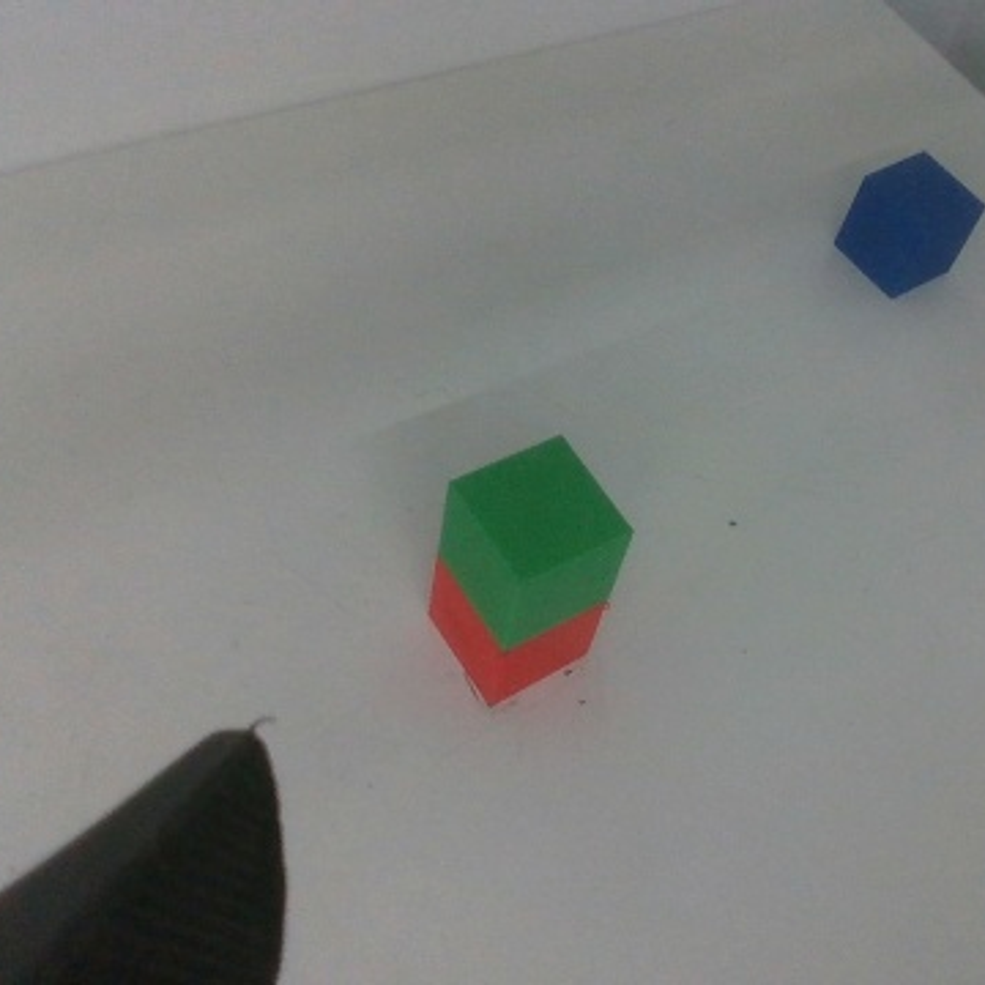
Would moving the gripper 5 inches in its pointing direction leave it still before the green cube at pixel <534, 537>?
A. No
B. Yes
B
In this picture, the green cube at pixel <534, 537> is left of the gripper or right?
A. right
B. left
B
